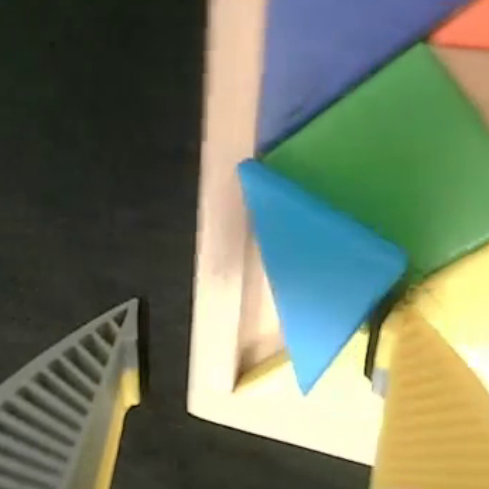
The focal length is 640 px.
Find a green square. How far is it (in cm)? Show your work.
Pixel: (409, 161)
Opposite edges: (341, 97), (459, 256)
Apparent size = sqrt((459 - 341)^2 + (256 - 97)^2) = 198 px
True size: about 3.9 cm
Depth = focal length * true size / apparent size = 640 * 3.9 / 198 = 12.6 cm
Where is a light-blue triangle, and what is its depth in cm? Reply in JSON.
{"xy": [317, 267], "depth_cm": 12.7}
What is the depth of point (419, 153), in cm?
12.5
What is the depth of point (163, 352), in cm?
17.1
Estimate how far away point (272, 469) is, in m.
0.17
